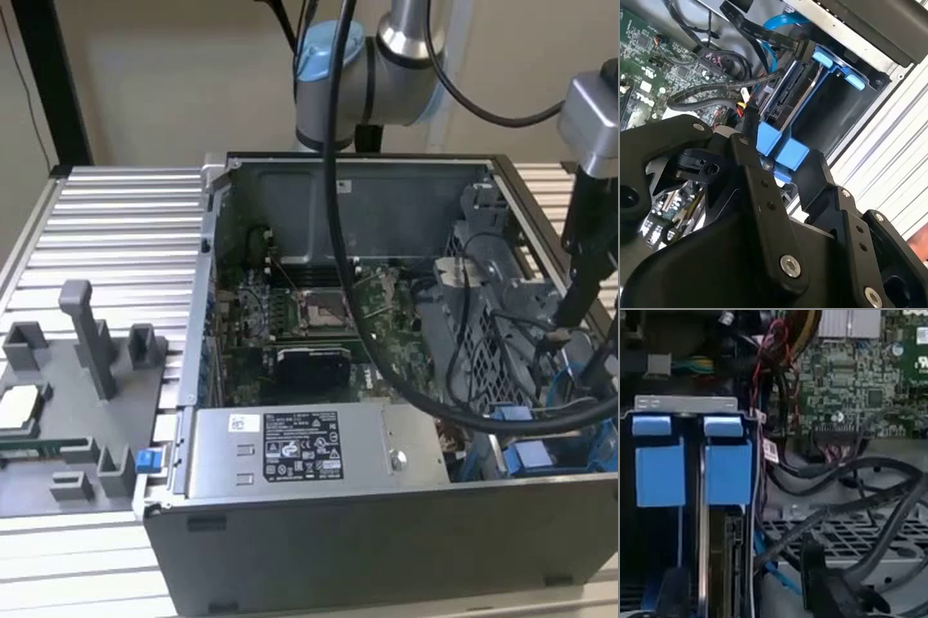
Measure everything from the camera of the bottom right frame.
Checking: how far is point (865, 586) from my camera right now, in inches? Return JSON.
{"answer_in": 11.8}
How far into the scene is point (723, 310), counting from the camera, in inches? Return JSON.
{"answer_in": 12.1}
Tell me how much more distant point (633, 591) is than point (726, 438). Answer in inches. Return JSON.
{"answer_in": 2.7}
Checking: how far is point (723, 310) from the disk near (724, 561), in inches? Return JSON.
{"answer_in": 6.1}
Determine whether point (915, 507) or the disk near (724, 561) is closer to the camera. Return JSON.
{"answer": "disk near (724, 561)"}
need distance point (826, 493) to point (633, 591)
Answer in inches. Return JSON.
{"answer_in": 6.4}
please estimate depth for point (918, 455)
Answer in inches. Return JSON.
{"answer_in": 15.9}
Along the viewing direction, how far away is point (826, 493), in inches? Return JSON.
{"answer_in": 15.3}
